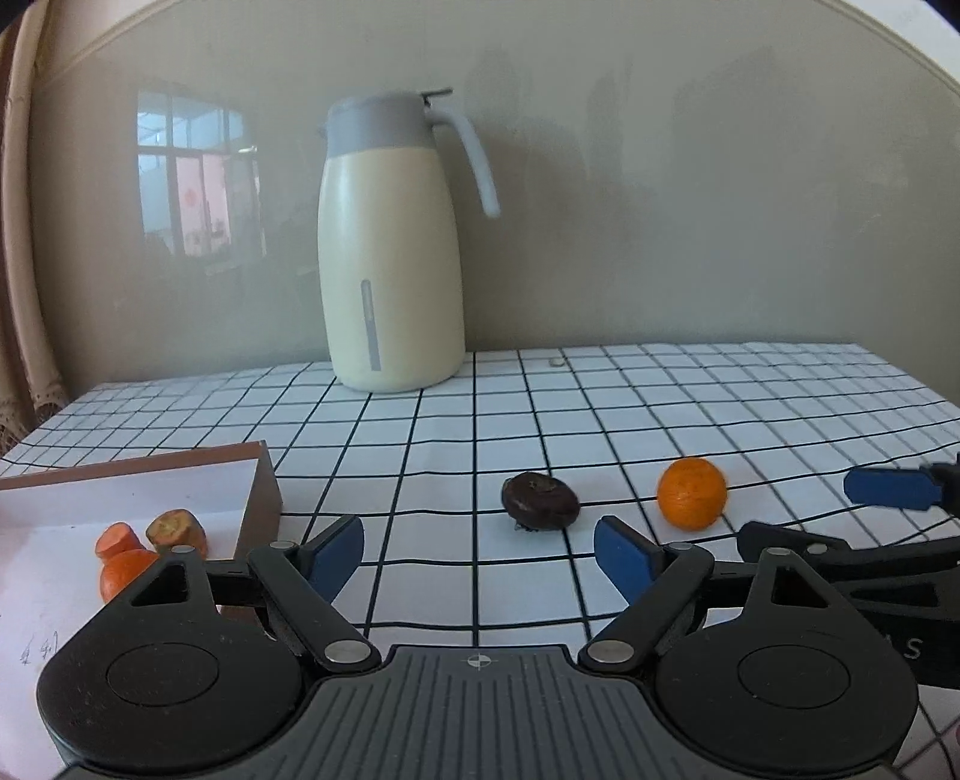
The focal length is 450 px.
Would a depth camera at this viewpoint give the orange at <691, 488> a greater depth reading than the tall cream thermos jug at <391, 288>?
no
Pick the item nearer the photo's left edge: the orange at <691, 488> or the dark brown fruit at <534, 499>?
the dark brown fruit
One statement says the orange at <691, 488> is right of the image centre; another says it is left. Which should be accepted, the first or the second?
the first
